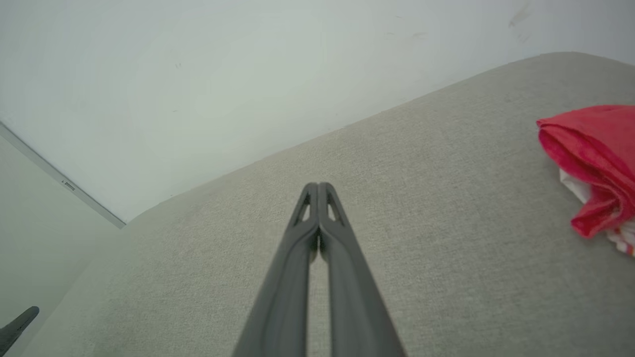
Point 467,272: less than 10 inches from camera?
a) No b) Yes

b) Yes

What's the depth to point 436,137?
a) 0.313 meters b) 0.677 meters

a) 0.313 meters

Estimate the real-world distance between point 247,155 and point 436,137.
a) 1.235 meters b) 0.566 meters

b) 0.566 meters

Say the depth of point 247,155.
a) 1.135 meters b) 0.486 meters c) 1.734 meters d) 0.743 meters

d) 0.743 meters

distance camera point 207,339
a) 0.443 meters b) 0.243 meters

b) 0.243 meters

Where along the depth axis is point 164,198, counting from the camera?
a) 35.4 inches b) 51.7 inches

a) 35.4 inches

